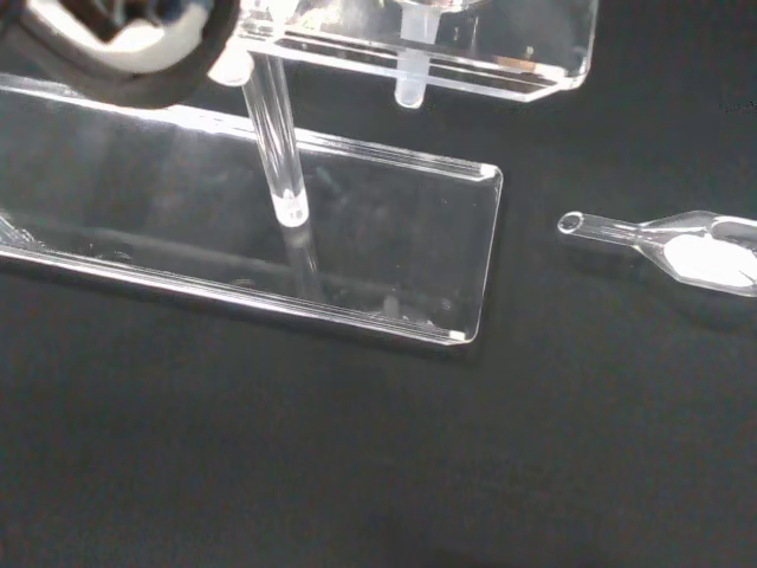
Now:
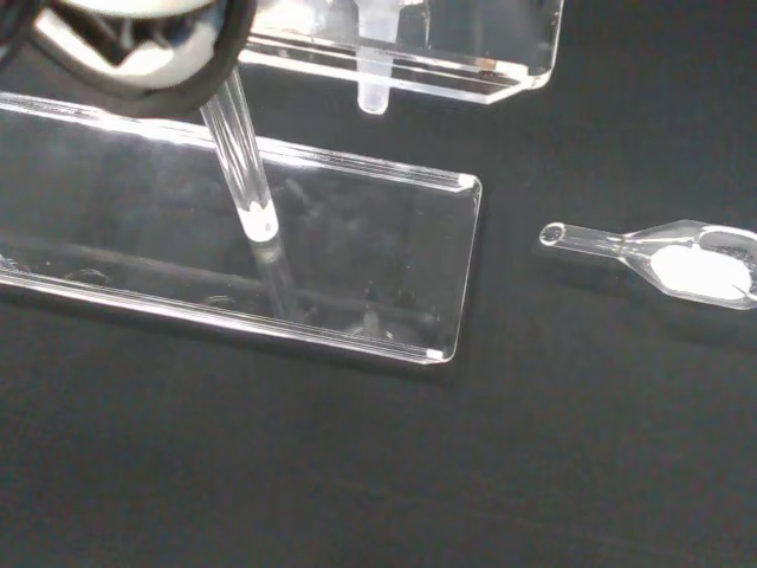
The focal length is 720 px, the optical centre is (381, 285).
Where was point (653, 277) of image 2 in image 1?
[666, 265]
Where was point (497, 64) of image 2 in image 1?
[536, 66]
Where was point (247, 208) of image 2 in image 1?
[281, 195]
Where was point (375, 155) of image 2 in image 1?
[401, 146]
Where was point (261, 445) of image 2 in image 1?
[293, 419]
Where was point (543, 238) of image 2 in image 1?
[561, 226]
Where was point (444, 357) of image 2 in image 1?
[466, 339]
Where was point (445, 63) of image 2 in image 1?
[484, 64]
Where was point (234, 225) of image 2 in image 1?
[266, 211]
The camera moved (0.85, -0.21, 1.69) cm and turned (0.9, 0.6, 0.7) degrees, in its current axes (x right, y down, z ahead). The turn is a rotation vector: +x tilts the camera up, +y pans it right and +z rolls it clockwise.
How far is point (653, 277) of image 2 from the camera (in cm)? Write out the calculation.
Match in image 1: (666, 265)
Lens distortion: small
Corrected for the turn = (666, 265) rotated by (-0.9, -0.6, -0.7) degrees = (657, 273)
Parallax in x = 657 - 653 = 4 px, too small to triangulate
Depth ≈ 33.9 cm
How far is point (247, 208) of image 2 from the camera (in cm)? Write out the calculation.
Match in image 1: (281, 195)
Lens distortion: small
Corrected for the turn = (281, 195) rotated by (-0.9, -0.6, -0.7) degrees = (272, 208)
Parallax in x = 272 - 247 = 25 px
Pixels from centre = 272 - 381 = -109 px
Depth = (focal length * move right - pixels from centre * move ahead) / parallax = (720 * 0.85 - (-109) * 1.69) / 25 = (612 - (-184.21)) / 25 = 796.21 / 25 = 31.8 cm
